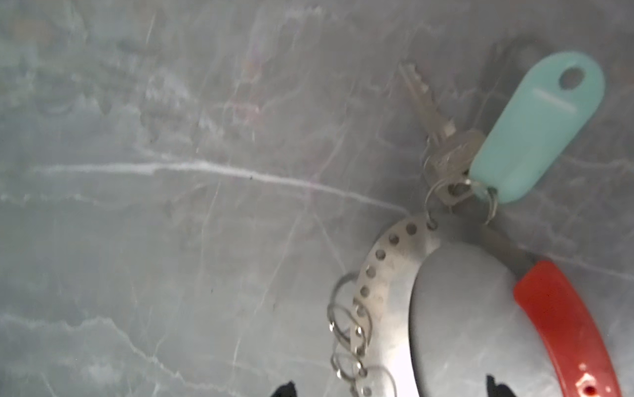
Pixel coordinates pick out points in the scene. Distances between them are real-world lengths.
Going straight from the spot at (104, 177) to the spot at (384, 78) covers 18.2 cm.
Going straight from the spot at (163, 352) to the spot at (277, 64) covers 16.6 cm.
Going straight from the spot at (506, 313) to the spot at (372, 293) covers 5.2 cm.
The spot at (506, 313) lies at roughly 10.7 cm from the camera.
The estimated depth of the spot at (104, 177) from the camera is 23.0 cm.
